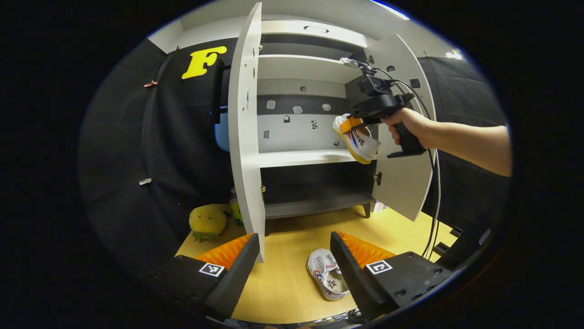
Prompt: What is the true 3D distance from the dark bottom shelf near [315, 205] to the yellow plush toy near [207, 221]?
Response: 40.8 cm.

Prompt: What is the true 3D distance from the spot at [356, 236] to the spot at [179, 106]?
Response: 115.8 cm.

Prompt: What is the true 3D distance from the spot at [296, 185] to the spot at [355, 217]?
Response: 33.0 cm.

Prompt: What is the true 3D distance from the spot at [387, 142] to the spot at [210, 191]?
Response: 95.6 cm.

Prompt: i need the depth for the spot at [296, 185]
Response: 70.1 cm.

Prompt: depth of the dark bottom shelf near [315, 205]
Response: 50.1 cm.

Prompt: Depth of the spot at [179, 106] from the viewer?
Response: 60.6 cm.

